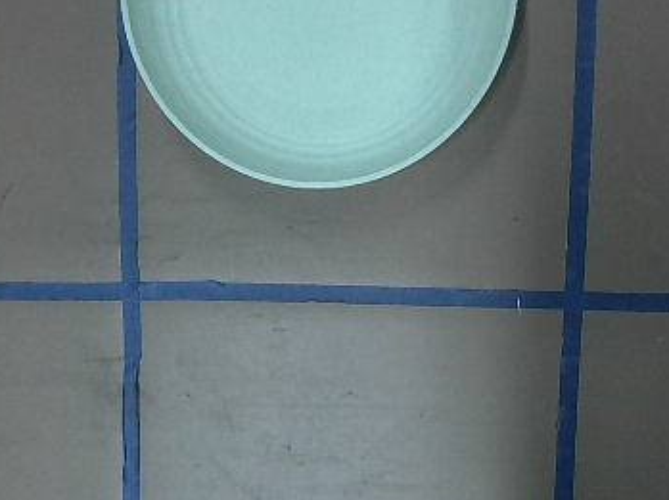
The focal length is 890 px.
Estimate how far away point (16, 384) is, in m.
0.503
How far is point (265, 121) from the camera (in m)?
0.472
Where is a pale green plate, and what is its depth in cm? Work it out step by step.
Location: (321, 18)
Opposite edges: (127, 30), (510, 30)
Size in pixels = 510 - 127 = 383 px
Actual size: about 19.4 cm
Depth = focal length * actual size / size in pixels = 890 * 19.4 / 383 = 45.1 cm
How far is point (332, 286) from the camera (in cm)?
48.3
